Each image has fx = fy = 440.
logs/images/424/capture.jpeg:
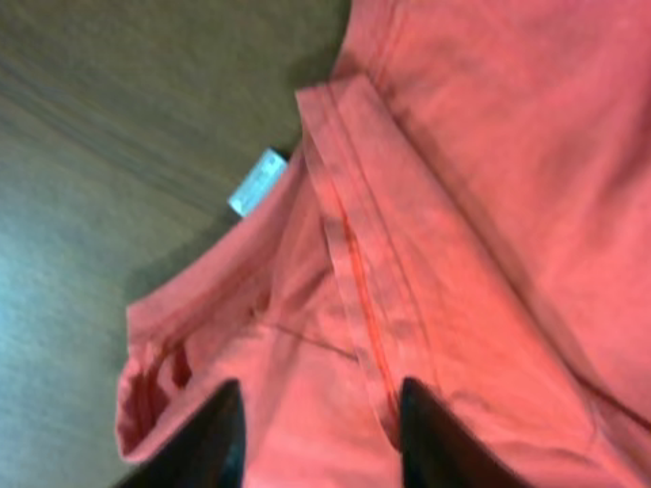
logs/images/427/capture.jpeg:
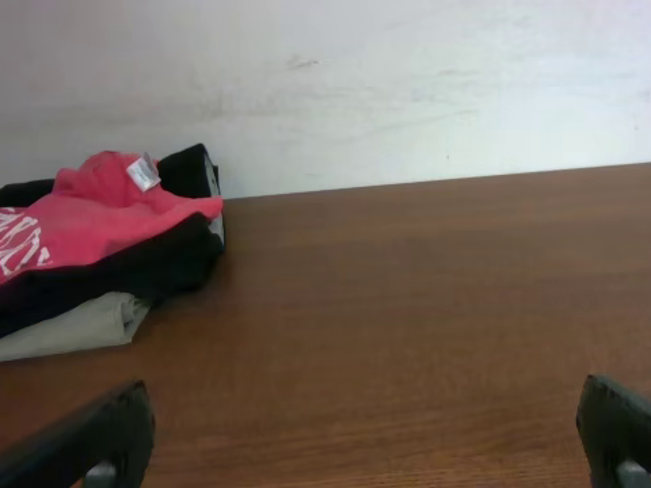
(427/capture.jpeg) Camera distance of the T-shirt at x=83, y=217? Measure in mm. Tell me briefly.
I'd estimate 450 mm.
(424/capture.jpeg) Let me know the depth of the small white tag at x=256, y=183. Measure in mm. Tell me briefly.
Depth: 215 mm.
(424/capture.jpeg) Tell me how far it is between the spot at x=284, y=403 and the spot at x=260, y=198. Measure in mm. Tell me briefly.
106 mm
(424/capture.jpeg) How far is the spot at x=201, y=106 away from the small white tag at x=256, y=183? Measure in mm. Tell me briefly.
It comes to 44 mm.
